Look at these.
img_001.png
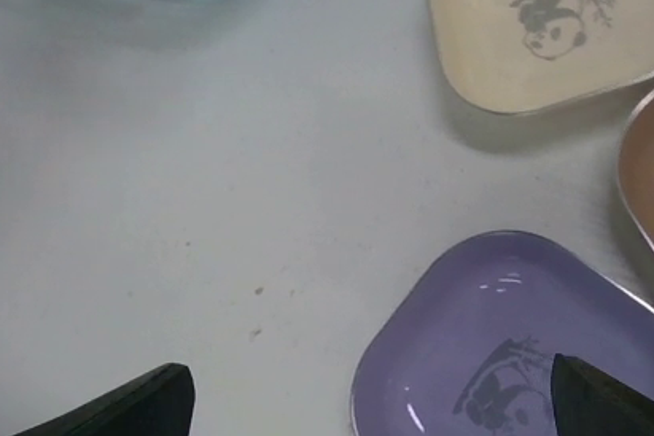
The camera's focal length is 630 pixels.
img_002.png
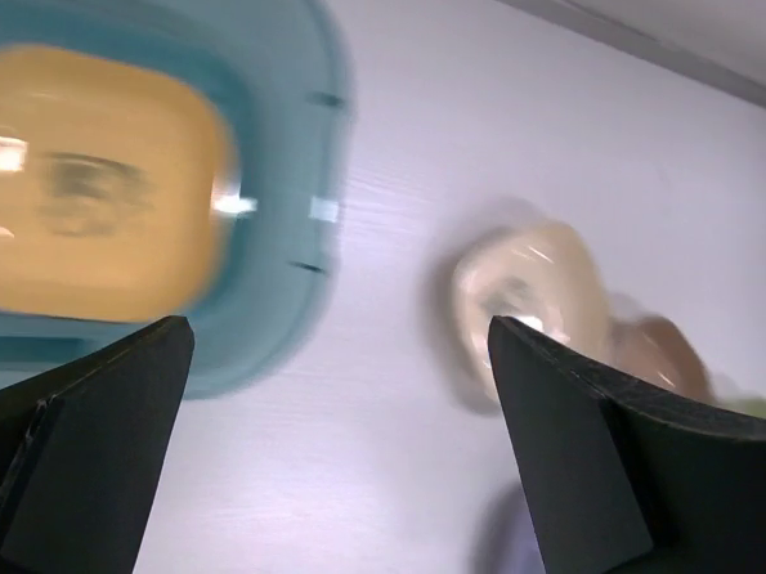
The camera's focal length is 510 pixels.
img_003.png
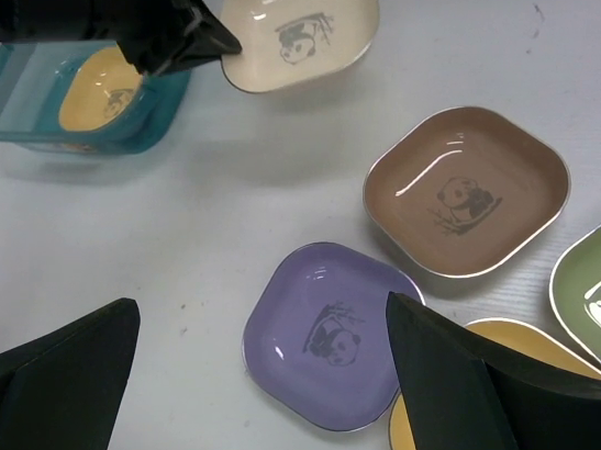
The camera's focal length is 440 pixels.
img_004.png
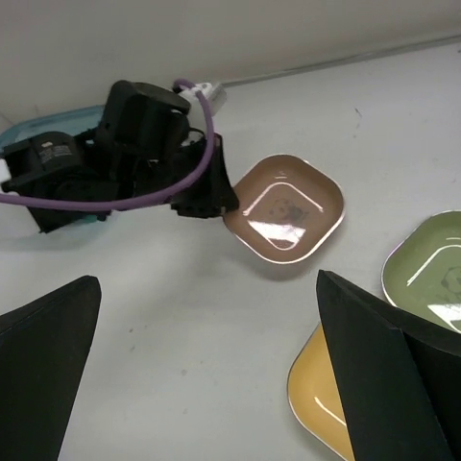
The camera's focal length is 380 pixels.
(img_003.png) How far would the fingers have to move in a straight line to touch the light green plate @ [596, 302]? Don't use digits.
Thirty centimetres

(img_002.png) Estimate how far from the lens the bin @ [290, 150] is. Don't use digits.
Thirty-two centimetres

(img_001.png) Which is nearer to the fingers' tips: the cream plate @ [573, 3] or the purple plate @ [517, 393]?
The purple plate

